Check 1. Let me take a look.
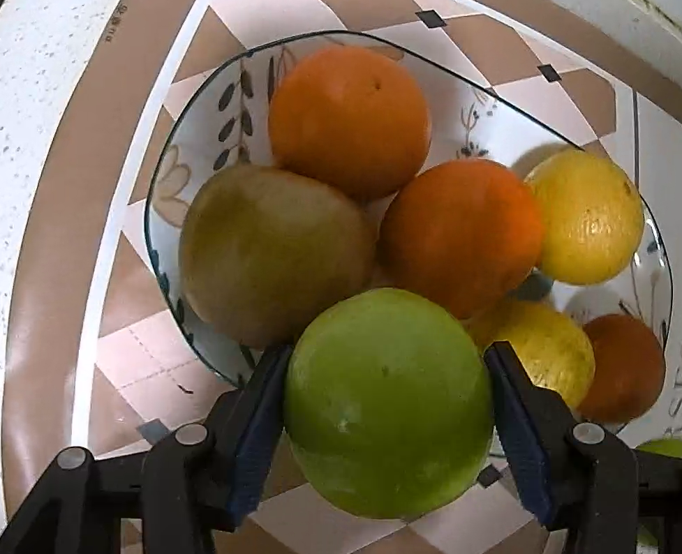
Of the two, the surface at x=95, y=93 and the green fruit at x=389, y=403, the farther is the surface at x=95, y=93.
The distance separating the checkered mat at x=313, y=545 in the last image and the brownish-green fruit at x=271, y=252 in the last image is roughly 15.6 cm.
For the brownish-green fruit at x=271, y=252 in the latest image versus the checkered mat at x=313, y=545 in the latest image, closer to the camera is the brownish-green fruit.
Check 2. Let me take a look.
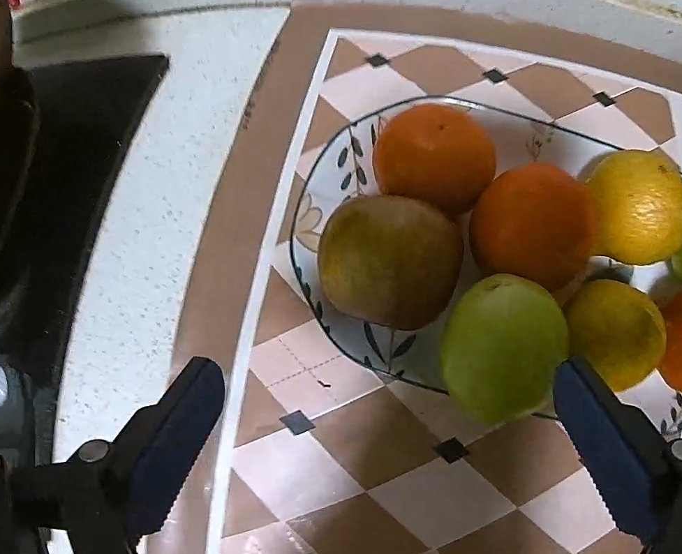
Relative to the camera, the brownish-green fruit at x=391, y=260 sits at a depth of 17.0 cm.
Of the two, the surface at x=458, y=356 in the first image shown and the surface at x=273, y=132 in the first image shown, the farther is the surface at x=273, y=132 in the first image shown.
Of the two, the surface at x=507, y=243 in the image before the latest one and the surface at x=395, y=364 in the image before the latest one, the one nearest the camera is the surface at x=395, y=364 in the image before the latest one.
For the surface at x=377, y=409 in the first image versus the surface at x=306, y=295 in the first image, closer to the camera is the surface at x=377, y=409 in the first image.
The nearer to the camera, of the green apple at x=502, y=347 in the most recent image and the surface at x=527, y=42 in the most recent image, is the green apple at x=502, y=347 in the most recent image.
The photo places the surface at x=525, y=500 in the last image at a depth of 19.7 cm.
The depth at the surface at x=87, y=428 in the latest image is 24.2 cm.
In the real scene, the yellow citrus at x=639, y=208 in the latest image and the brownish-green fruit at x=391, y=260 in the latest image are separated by 12.3 cm, point to point.
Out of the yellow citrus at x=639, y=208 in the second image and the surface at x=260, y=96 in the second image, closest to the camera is the yellow citrus at x=639, y=208 in the second image.
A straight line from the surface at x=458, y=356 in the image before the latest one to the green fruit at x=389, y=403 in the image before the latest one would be 2.0 cm long.
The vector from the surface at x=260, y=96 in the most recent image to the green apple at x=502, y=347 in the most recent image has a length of 23.2 cm.
